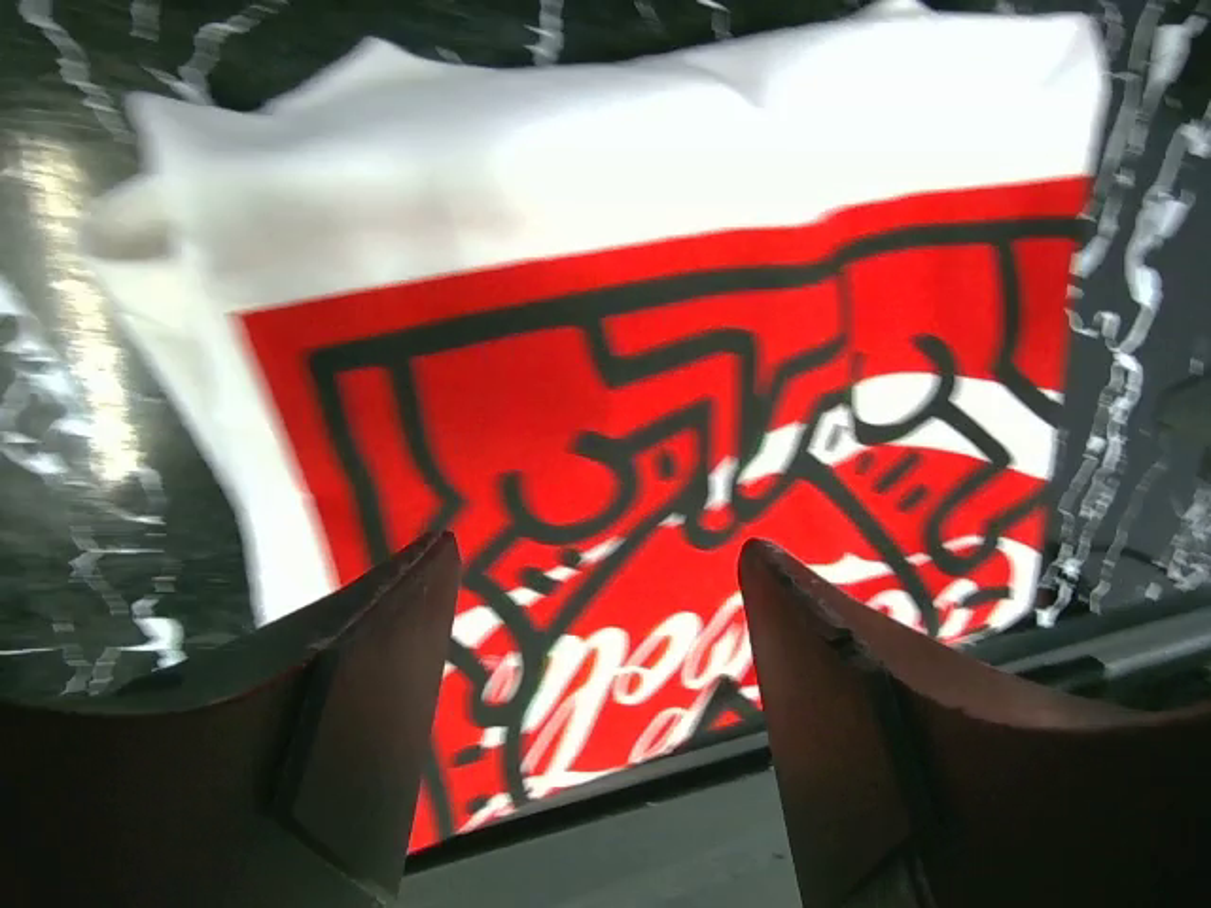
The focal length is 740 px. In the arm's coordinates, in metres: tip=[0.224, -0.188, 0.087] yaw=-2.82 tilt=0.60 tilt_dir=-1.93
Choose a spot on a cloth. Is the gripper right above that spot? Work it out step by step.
Cloth: at (619, 320)
Going straight down, the gripper lands at: (521, 458)
Offset right in the picture ~ 0.027 m
Offset up in the picture ~ 0.035 m
Picture right, in the arm's axes = (cos(yaw), sin(yaw)) = (cos(-2.82), sin(-2.82)) = (-0.949, -0.316)
Picture up, in the arm's axes = (-sin(yaw), cos(yaw)) = (0.316, -0.949)
Move = offset right * picture right + offset up * picture up = 0.027 * (-0.949, -0.316) + 0.035 * (0.316, -0.949) = (-0.015, -0.042) m
Goal = tip + move = (0.224, -0.188) + (-0.015, -0.042) = (0.209, -0.230) m
Distance to move = sqrt((-0.015)**2 + (-0.042)**2) = 0.045 m
Lined up (within 0.02 m)? 0.045 >= 0.02, so no
